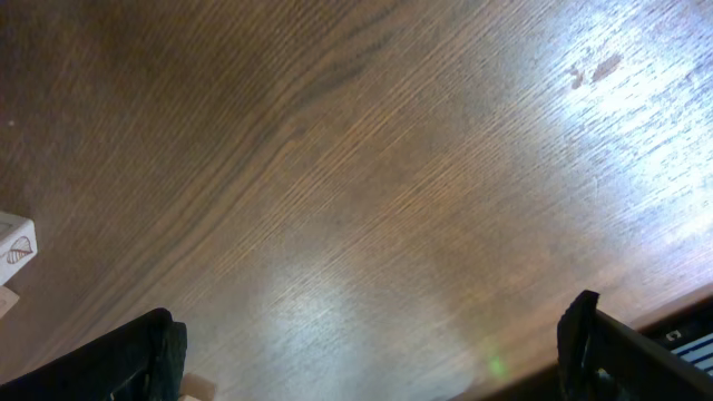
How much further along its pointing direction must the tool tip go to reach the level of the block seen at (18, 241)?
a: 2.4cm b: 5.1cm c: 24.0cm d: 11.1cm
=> d: 11.1cm
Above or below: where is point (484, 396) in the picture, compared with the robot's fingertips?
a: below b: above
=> a: below
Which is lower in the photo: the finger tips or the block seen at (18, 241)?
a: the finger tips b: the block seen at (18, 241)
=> a: the finger tips
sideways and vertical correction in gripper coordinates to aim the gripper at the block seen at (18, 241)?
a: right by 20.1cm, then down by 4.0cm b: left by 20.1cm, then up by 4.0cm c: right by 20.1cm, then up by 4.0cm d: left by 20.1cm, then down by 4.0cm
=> d: left by 20.1cm, then down by 4.0cm
